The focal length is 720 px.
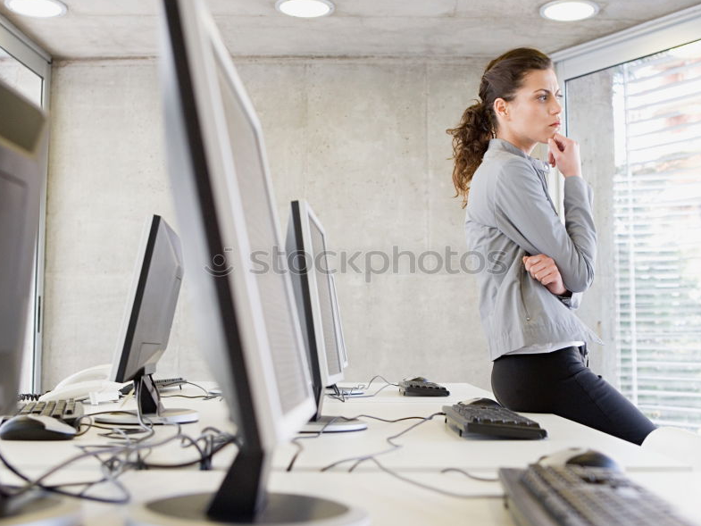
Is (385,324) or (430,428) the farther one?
(385,324)

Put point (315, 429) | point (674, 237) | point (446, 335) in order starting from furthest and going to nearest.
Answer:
point (446, 335), point (674, 237), point (315, 429)

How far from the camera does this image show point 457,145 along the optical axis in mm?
2602

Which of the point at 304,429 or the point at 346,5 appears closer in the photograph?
the point at 304,429

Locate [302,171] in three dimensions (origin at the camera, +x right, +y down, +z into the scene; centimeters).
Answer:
(-31, -58, 458)

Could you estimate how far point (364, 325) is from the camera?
14.8 feet

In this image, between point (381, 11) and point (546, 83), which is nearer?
point (546, 83)

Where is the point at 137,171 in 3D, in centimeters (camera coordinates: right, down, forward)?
(-136, -58, 461)

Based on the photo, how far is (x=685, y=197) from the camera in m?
3.74

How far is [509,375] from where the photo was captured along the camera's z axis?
77.9 inches

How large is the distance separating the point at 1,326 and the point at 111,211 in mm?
4089

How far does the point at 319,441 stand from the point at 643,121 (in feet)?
10.7

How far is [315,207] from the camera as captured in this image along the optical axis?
4549mm

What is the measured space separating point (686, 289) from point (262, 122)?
2662 mm

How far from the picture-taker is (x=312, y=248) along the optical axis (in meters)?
1.43

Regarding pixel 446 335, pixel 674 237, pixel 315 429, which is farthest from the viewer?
pixel 446 335

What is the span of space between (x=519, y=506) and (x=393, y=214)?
388 centimetres

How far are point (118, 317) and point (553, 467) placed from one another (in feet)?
13.4

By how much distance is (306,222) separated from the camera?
4.71 feet

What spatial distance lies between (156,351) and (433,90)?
130 inches

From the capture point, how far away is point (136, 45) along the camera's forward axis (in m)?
4.47

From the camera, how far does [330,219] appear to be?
456 centimetres

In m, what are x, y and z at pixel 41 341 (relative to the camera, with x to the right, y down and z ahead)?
(-1.94, 0.49, 4.52)
